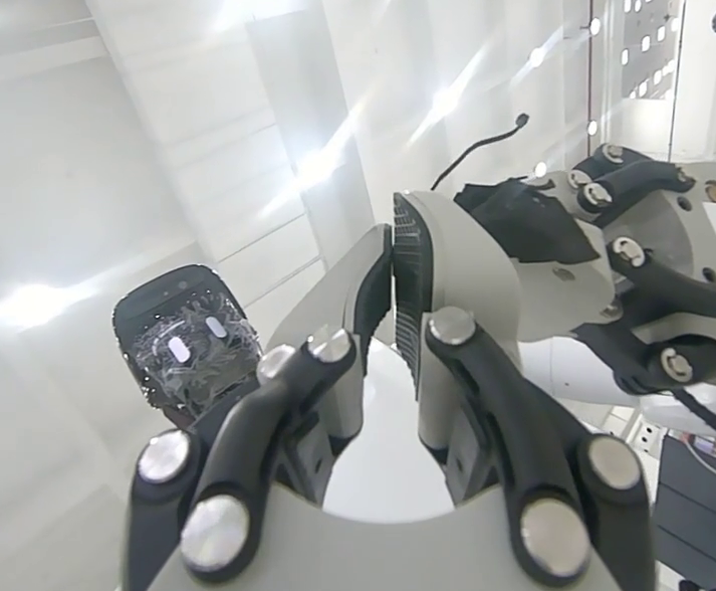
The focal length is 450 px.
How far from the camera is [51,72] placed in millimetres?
3789

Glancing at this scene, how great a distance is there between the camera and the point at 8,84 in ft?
12.141

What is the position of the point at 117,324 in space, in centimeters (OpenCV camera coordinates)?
(-31.0, 2.9, 62.5)

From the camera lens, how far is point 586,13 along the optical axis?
5916mm

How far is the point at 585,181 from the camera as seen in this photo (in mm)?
152

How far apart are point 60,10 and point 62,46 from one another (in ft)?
0.971

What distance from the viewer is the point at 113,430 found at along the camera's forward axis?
496.9 centimetres

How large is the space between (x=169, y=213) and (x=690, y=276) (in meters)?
4.998

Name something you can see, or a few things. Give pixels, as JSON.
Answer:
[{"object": "zip tie", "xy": [484, 143]}]

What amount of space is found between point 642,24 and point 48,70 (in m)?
7.474

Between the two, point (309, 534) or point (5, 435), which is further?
point (5, 435)

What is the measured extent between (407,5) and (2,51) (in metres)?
3.901

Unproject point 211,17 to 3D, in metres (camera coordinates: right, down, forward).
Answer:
(-1.401, -2.663, 3.978)

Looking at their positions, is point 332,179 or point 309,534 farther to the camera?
point 332,179

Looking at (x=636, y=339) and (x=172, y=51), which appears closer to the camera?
(x=636, y=339)

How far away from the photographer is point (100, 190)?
427.9 cm

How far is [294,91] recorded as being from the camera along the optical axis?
15.830 ft

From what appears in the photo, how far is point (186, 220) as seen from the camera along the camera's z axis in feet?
15.513
